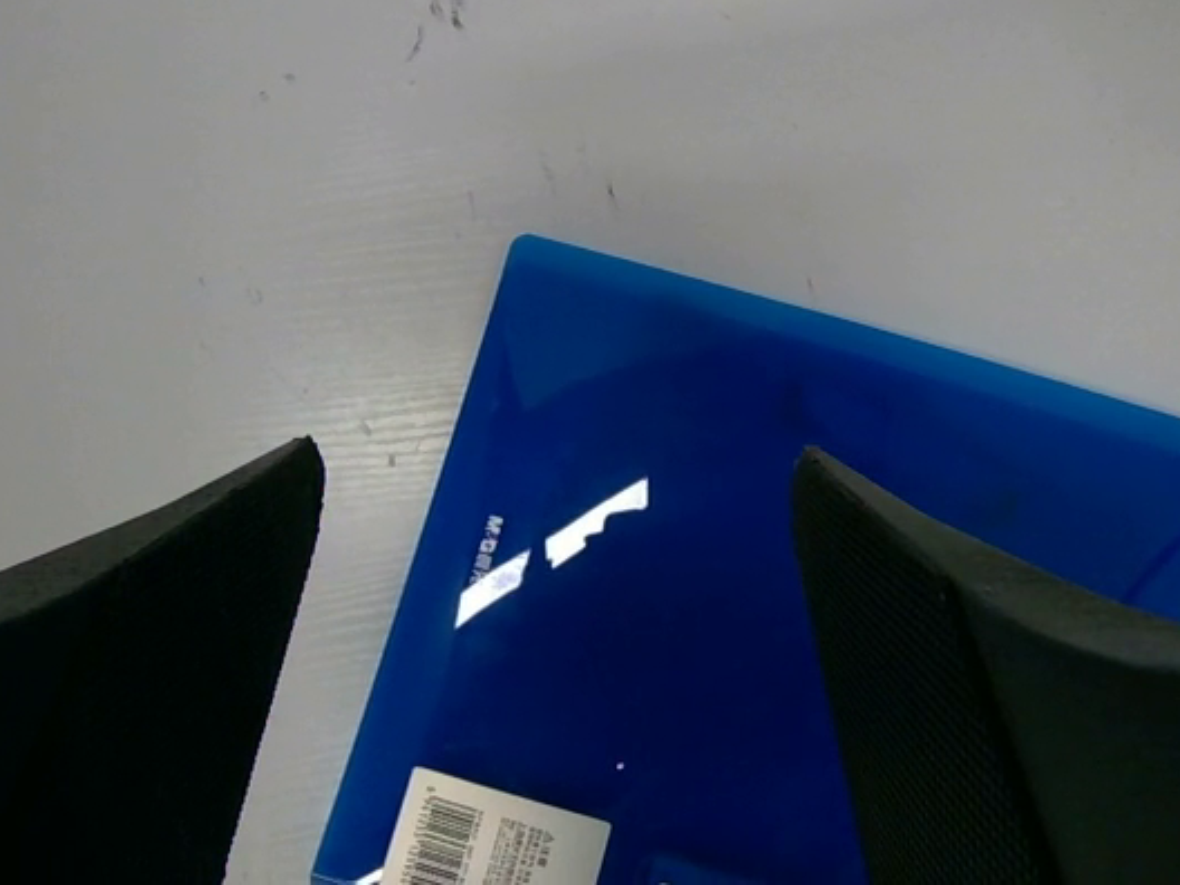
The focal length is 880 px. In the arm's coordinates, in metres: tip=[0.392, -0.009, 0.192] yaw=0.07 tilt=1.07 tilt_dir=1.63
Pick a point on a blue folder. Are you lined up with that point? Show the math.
Blue folder: at (600, 655)
Going straight down, the gripper lands at: (555, 492)
Error right in the picture ≈ 0.017 m
Error up in the picture ≈ -0.057 m
Picture right, in the arm's axes = (cos(yaw), sin(yaw)) = (cos(0.07), sin(0.07)) = (0.998, 0.070)
Picture up, in the arm's axes = (-sin(yaw), cos(yaw)) = (-0.070, 0.998)
Move = error right · picture right + error up · picture up = 0.017 · (0.998, 0.070) + (-0.057) · (-0.070, 0.998) = (0.021, -0.056) m
New position = tip + move = (0.392, -0.009) + (0.021, -0.056) = (0.413, -0.065) m
Length of the move = √(0.021² + (-0.056)²) = 0.060 m
Lined up (within 0.02 m)? 0.060 ≥ 0.02, so no
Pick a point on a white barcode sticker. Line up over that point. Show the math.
White barcode sticker: at (461, 834)
Going straight down, the gripper lands at: (555, 492)
Error right in the picture ≈ -0.029 m
Error up in the picture ≈ -0.115 m
Picture right, in the arm's axes = (cos(yaw), sin(yaw)) = (cos(0.07), sin(0.07)) = (0.998, 0.070)
Picture up, in the arm's axes = (-sin(yaw), cos(yaw)) = (-0.070, 0.998)
Move = error right · picture right + error up · picture up = -0.029 · (0.998, 0.070) + (-0.115) · (-0.070, 0.998) = (-0.021, -0.117) m
New position = tip + move = (0.392, -0.009) + (-0.021, -0.117) = (0.371, -0.126) m
Length of the move = √((-0.021)² + (-0.117)²) = 0.119 m
Lined up before moving (within 0.02 m)? 0.119 ≥ 0.02, so no
